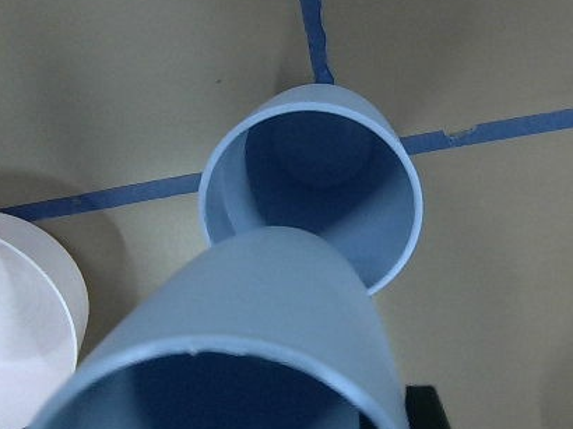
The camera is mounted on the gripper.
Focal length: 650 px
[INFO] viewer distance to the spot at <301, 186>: 32 cm
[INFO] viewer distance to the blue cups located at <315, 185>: 33 cm
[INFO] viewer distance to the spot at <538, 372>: 36 cm
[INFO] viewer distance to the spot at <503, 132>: 31 cm
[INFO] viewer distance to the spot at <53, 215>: 35 cm
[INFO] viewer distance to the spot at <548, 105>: 31 cm
